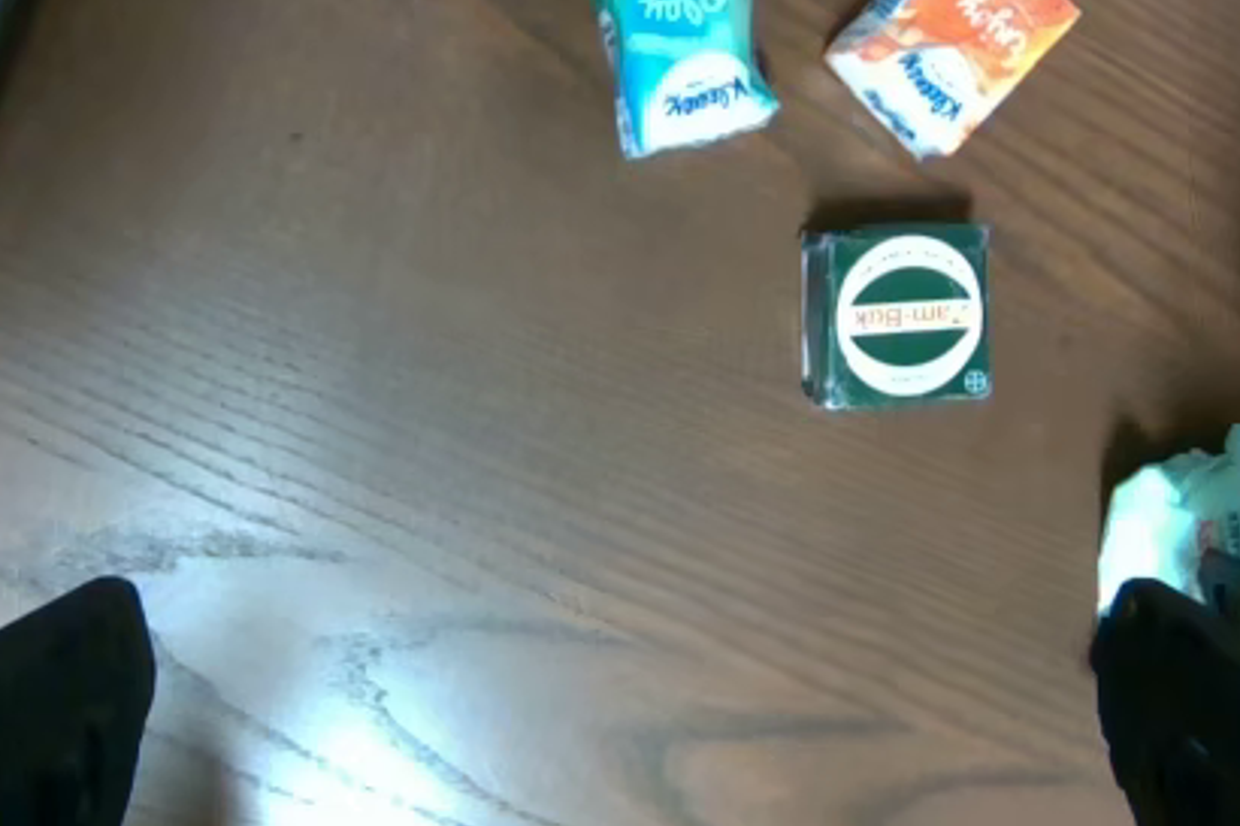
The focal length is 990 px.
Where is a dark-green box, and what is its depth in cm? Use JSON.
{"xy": [893, 276], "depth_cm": 34.1}
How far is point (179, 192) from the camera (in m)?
0.32
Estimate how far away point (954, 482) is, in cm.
37.8
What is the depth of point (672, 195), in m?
0.35
